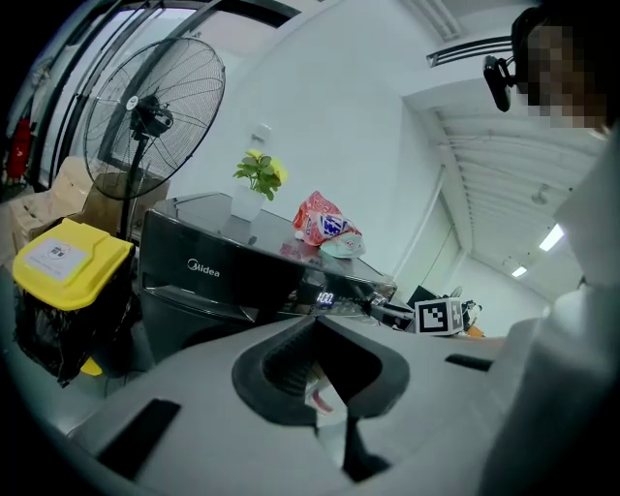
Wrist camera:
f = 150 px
Looking at the spot at (192, 204) and the spot at (194, 216), the camera sits closer to the spot at (194, 216).
Looking at the spot at (329, 206) and the lit display near (325, 298), the camera sits closer to the lit display near (325, 298).
Looking at the spot at (260, 251) and the spot at (377, 154), the camera sits closer to the spot at (260, 251).
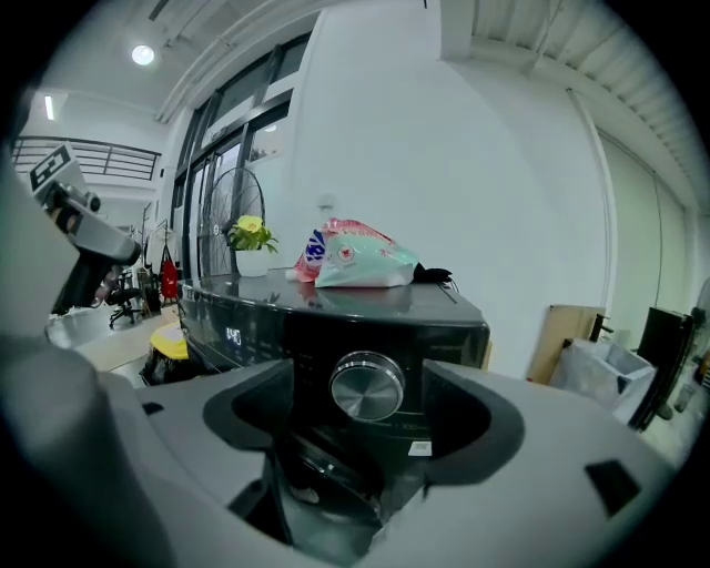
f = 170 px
Looking at the dial near (367, 387) and the spot at (456, 306), the camera sits closer to the dial near (367, 387).
Looking at the spot at (235, 290) and the spot at (279, 200), the camera sits closer to the spot at (235, 290).
Looking at the spot at (358, 357) and the spot at (432, 265), the camera sits closer to the spot at (358, 357).
